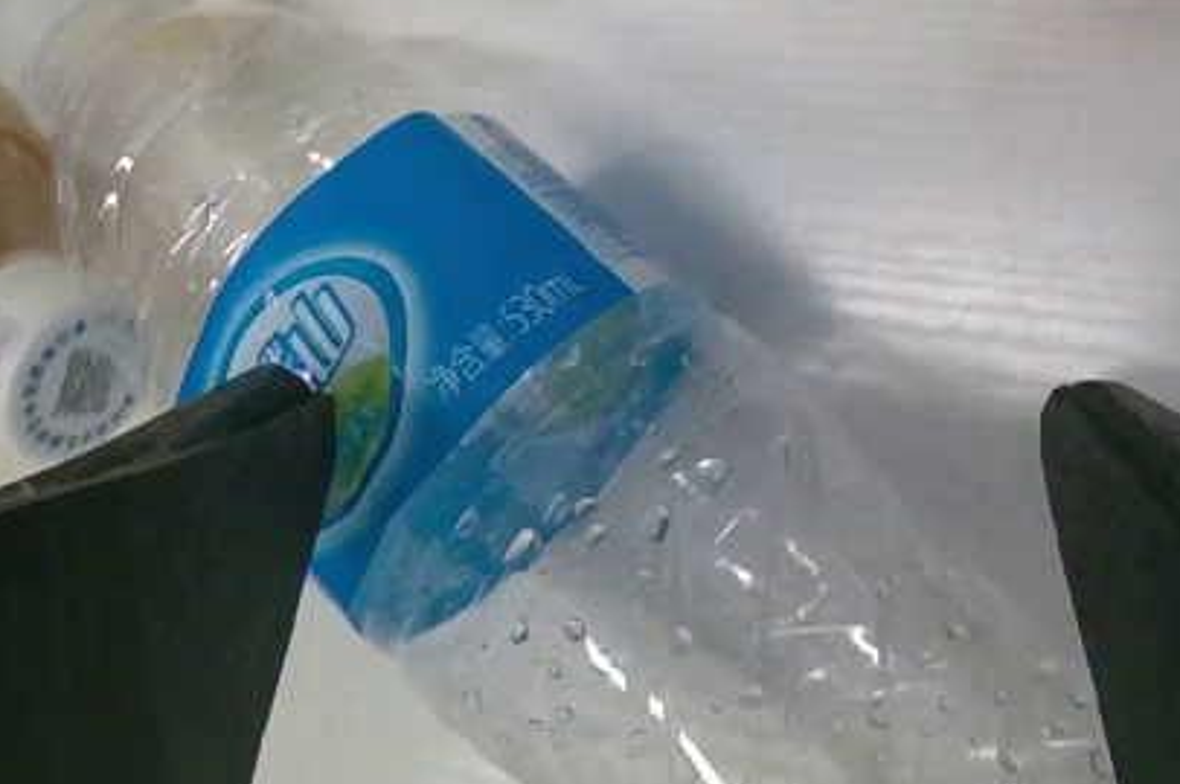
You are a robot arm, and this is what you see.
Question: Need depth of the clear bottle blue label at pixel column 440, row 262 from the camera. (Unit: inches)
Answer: I'd estimate 5.8 in.

